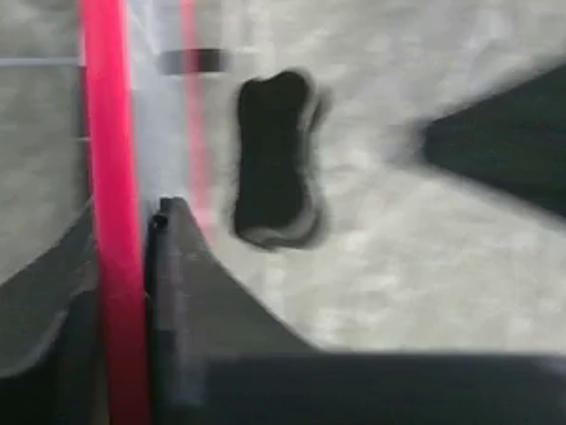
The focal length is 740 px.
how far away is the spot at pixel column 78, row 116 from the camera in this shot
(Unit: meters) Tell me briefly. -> Estimated at 0.37 metres.
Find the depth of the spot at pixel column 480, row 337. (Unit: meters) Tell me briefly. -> Estimated at 0.57 metres.
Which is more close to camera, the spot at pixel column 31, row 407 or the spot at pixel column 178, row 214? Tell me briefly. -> The spot at pixel column 31, row 407, by the look of it.
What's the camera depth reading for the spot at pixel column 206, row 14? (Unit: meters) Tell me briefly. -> Roughly 0.41 metres from the viewpoint.
